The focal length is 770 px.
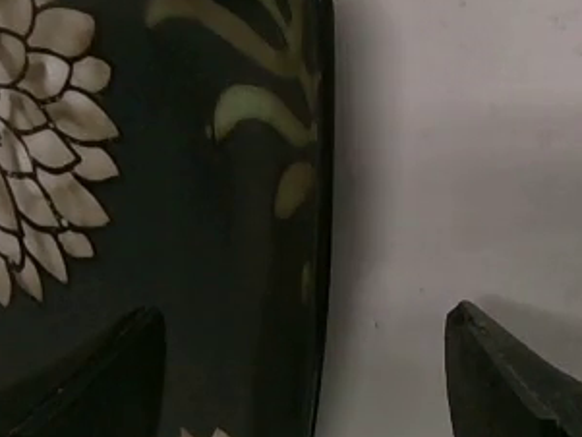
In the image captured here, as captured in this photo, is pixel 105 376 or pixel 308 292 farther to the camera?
pixel 308 292

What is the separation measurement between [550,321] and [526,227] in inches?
0.81

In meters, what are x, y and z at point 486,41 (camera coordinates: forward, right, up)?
(0.142, 0.037, 0.033)

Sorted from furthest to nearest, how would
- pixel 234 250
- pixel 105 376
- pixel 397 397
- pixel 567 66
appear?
1. pixel 397 397
2. pixel 234 250
3. pixel 567 66
4. pixel 105 376

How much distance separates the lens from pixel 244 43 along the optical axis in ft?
0.469

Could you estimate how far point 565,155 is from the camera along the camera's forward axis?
0.463 ft

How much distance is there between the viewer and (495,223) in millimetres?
153

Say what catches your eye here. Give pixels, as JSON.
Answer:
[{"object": "plate", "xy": [0, 116]}]

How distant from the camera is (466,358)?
4.91 inches

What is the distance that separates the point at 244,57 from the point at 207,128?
1.6 cm

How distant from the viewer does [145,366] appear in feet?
0.432

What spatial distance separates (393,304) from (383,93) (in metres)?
0.048

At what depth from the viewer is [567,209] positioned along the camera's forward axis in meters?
0.144

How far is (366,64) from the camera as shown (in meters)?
0.157

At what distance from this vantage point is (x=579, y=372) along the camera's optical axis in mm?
153

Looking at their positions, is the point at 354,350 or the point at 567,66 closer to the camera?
the point at 567,66

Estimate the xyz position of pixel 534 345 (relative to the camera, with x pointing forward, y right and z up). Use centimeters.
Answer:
(15.7, 5.1, -2.6)

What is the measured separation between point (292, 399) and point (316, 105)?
6.5 centimetres
